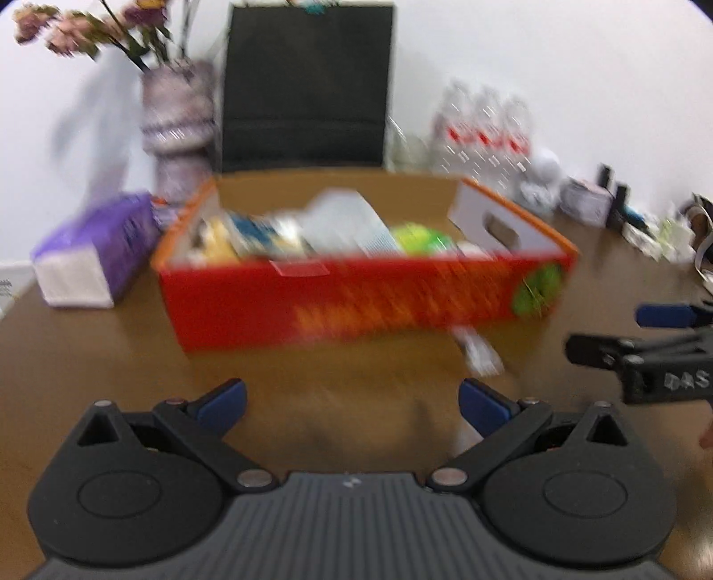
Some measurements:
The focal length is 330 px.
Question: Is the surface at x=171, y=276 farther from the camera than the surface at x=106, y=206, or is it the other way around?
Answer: The surface at x=106, y=206.

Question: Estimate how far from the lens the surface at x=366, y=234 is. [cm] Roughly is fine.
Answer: Approximately 22 centimetres.

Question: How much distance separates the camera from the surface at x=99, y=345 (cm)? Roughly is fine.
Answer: Approximately 21 centimetres.

